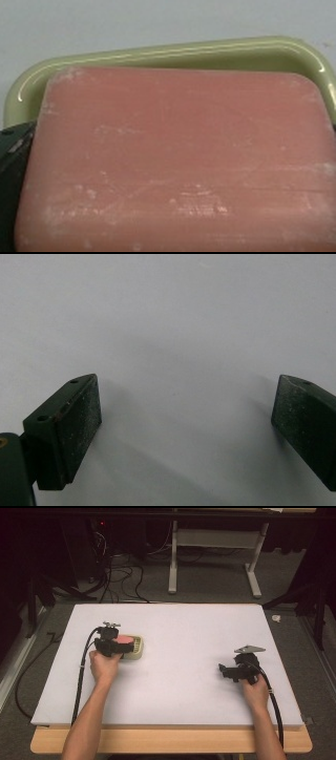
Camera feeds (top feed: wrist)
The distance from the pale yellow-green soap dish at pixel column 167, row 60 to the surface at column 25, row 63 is 7.3 cm.
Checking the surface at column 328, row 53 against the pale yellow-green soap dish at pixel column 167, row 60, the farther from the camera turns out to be the surface at column 328, row 53.
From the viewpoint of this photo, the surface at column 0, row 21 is 16.4 cm away.
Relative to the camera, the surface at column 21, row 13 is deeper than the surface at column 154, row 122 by 8.6 cm.
